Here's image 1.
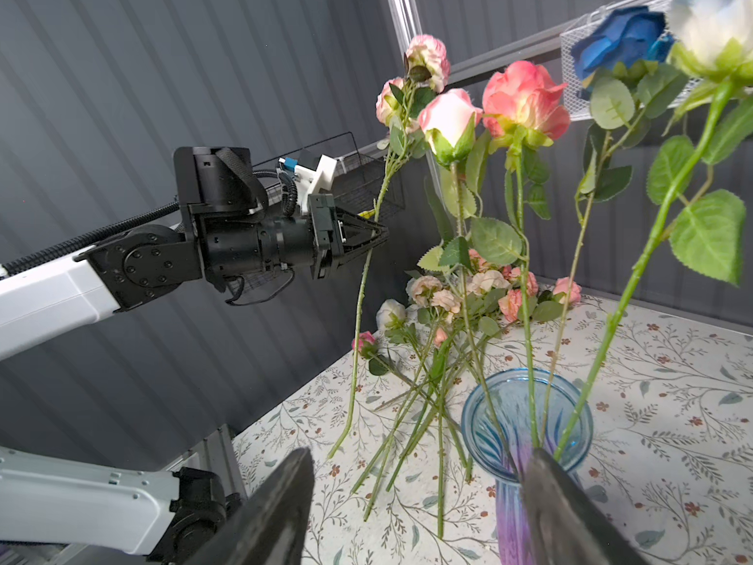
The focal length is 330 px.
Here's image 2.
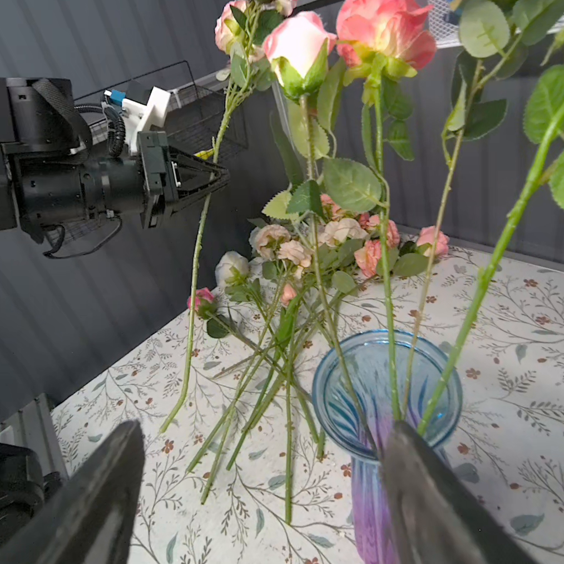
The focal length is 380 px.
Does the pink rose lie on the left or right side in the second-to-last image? right
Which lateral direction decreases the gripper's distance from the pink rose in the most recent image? right
